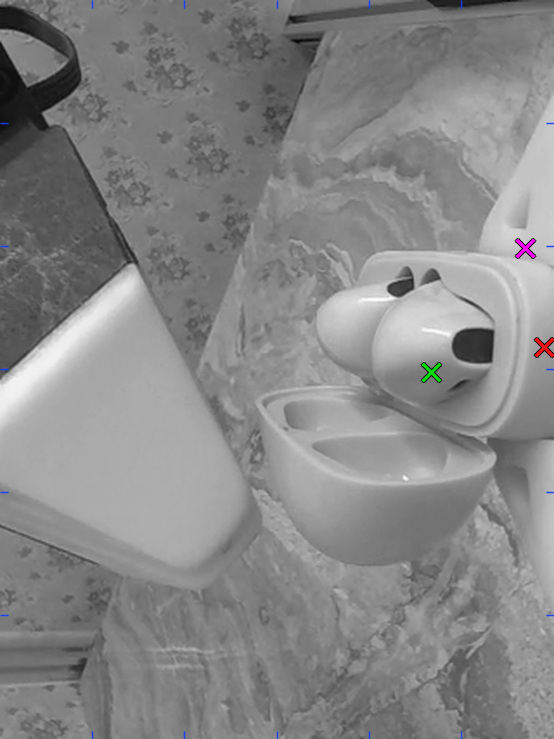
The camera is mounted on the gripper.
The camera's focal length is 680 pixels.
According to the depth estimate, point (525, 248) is 7.6 centimetres from the camera.
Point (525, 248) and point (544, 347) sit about 1.4 centimetres from each other.
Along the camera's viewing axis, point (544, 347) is 6.7 centimetres out.
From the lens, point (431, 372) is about 7.1 centimetres away.
